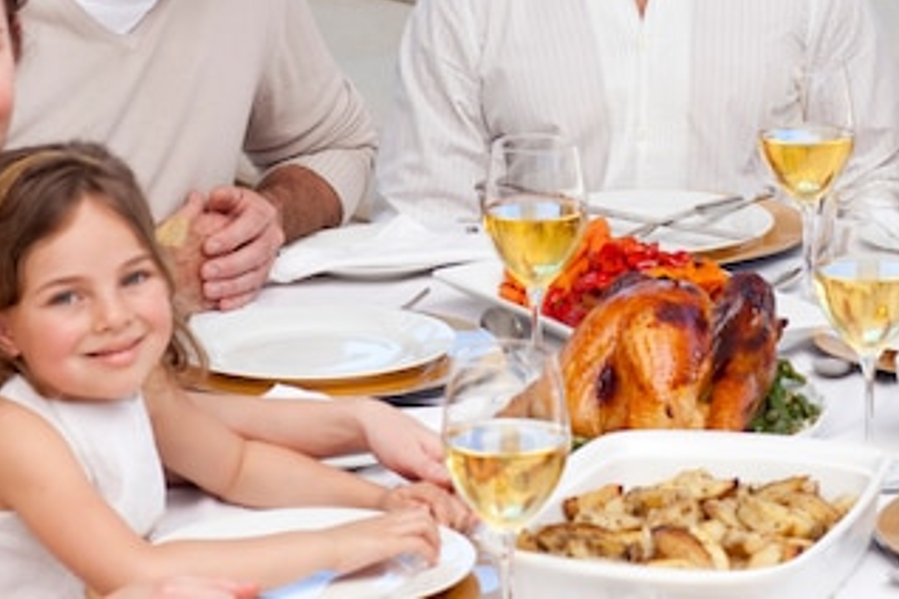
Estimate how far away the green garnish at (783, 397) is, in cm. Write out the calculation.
Edges: (789, 359), (757, 433)
Physical size parallel to the image plane ≈ 6.0 cm
Size in pixels = √((789 - 757)² + (433 - 359)²) = 81 px
Focal length ≈ 2610 px
Distance = focal length × physical size / size in pixels = 2610 × 6.0 / 81 = 193.3 cm
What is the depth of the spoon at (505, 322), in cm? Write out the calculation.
Edges: (479, 321), (531, 324)
Physical size parallel to the image plane ≈ 4.4 cm
Size in pixels = √((531 - 479)² + (324 - 321)²) = 52 px
Distance = focal length × physical size / size in pixels = 2610 × 4.4 / 52 = 220.8 cm
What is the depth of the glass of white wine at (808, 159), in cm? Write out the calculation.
Edges: (800, 68), (808, 275)
Physical size parallel to the image plane ≈ 17.6 cm
Size in pixels = √((808 - 800)² + (275 - 68)²) = 207 px
Distance = focal length × physical size / size in pixels = 2610 × 17.6 / 207 = 221.9 cm
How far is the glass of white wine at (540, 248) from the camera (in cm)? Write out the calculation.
Edges: (534, 132), (534, 339)
Physical size parallel to the image plane ≈ 15.9 cm
Size in pixels = 339 - 132 = 207 px
Distance = focal length × physical size / size in pixels = 2610 × 15.9 / 207 = 200.5 cm
